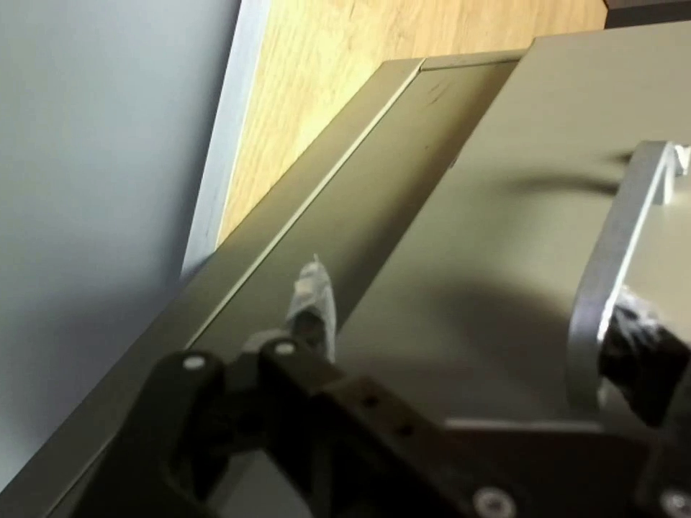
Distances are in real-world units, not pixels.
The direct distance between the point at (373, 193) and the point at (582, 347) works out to seventeen centimetres.
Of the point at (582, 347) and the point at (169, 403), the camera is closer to the point at (169, 403).
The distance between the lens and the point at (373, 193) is twenty-eight centimetres.
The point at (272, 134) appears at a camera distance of thirty-three centimetres.
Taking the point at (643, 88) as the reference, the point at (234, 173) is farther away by nine centimetres.
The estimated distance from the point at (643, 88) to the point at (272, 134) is twenty centimetres.
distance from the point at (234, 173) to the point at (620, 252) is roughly twenty-three centimetres
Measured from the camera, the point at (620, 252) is fourteen centimetres away.
